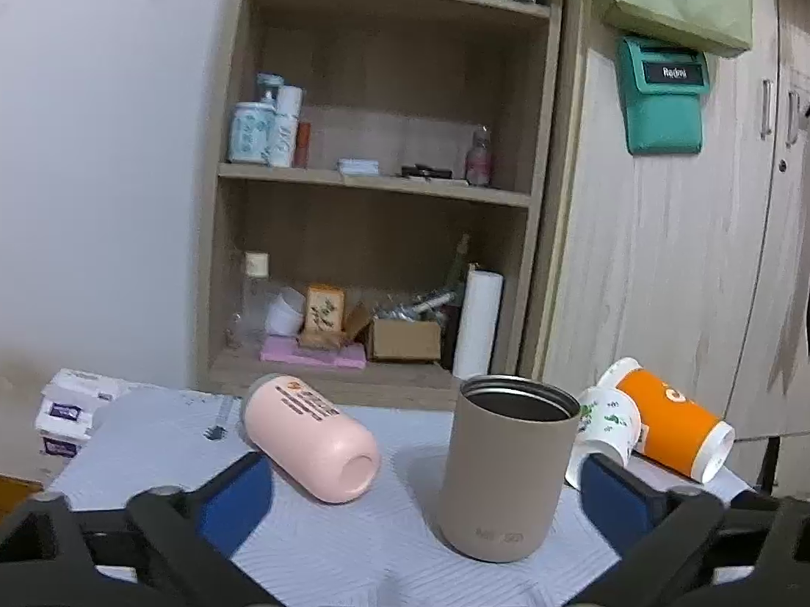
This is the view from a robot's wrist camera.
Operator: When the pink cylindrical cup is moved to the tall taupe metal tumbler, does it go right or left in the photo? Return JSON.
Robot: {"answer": "right"}
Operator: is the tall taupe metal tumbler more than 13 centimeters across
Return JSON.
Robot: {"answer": false}
